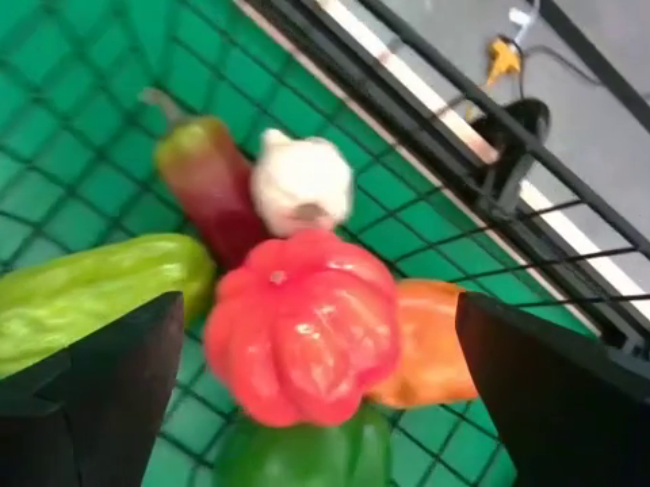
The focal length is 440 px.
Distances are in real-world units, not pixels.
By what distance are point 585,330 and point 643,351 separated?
3.7 centimetres

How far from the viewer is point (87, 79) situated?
23.3 cm

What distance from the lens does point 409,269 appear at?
28.3cm

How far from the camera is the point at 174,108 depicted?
0.246m

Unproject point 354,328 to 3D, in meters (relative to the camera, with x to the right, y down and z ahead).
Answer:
(0.009, 0.029, 0.151)

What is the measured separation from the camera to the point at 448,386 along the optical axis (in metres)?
0.215

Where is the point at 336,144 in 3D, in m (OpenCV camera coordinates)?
(0.006, -0.061, 0.274)

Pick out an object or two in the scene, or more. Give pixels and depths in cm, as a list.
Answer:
- red ribbed tomato (299, 325): 14.6 cm
- dark red pepper (203, 183): 20.7 cm
- green pepper (306, 453): 19.4 cm
- white garlic (302, 183): 19.5 cm

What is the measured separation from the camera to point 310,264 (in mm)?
163

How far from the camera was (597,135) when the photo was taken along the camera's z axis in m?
1.396

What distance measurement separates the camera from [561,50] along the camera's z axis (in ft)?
4.503

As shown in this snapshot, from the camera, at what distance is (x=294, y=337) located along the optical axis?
145 millimetres

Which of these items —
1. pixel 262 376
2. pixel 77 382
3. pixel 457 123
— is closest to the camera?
pixel 77 382

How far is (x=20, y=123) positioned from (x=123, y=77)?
0.195 ft

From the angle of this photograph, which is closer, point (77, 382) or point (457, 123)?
point (77, 382)

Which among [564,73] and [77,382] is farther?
[564,73]

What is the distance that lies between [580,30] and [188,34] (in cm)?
152.6

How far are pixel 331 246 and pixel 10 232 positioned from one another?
0.173 metres
